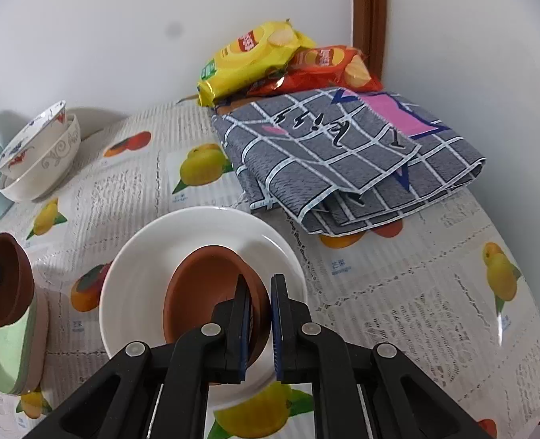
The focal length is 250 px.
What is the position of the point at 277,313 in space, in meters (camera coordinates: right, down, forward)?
(0.003, 0.035, 0.087)

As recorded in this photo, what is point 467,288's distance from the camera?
15.4cm

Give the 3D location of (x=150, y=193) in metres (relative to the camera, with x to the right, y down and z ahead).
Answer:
(-0.134, -0.029, 0.251)

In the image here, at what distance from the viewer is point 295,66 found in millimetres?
311

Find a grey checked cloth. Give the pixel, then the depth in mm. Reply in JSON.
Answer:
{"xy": [335, 155], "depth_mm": 216}

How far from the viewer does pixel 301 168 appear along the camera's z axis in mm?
170

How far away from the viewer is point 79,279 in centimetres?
18.7

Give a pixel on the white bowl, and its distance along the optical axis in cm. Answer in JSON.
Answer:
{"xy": [145, 267], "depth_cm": 14.6}

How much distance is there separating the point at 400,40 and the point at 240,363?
55.6cm

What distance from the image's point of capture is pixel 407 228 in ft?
0.65

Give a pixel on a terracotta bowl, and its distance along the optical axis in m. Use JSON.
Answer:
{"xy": [208, 298], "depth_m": 0.127}

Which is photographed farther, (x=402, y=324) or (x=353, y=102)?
(x=353, y=102)

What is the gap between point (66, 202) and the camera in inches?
9.90

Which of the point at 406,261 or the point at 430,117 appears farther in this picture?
the point at 430,117

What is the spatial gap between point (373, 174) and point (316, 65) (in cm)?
21.6

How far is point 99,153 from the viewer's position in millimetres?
319

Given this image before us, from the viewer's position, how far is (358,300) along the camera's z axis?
16.8 centimetres

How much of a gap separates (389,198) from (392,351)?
16.5cm

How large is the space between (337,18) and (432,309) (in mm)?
543

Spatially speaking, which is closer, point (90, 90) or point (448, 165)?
point (448, 165)
